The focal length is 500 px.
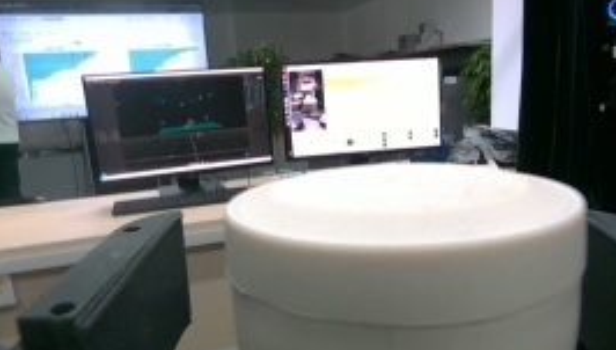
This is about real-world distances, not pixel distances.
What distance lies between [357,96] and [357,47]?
185.66 inches

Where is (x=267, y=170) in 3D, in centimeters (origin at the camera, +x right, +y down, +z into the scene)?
(-13.7, -1.4, 175.1)

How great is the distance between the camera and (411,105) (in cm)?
169.8

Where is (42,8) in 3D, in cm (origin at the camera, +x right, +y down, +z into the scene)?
(-184.4, -115.8, 366.9)

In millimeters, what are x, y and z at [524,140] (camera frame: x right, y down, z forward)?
(504, -80, 1147)

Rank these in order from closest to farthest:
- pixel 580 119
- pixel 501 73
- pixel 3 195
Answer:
1. pixel 580 119
2. pixel 501 73
3. pixel 3 195

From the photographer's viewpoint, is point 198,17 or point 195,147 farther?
point 198,17

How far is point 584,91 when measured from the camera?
105.7 centimetres

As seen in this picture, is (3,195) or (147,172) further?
(3,195)

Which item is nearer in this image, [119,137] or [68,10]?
[119,137]

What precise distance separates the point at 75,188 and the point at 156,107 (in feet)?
9.376

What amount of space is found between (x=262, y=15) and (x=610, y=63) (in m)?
5.339

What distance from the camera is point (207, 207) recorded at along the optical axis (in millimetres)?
1453

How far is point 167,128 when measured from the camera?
67.65 inches

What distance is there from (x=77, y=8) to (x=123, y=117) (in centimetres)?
248.4

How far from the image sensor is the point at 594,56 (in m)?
1.048

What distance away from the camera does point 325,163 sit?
5.574 ft

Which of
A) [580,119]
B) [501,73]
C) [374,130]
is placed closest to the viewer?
[580,119]

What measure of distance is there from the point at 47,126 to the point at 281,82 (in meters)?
3.155

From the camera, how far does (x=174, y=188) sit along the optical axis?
1662 millimetres

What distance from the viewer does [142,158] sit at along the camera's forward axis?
1.732m

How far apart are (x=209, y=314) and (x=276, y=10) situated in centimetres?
528.0

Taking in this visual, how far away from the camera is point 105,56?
3856mm
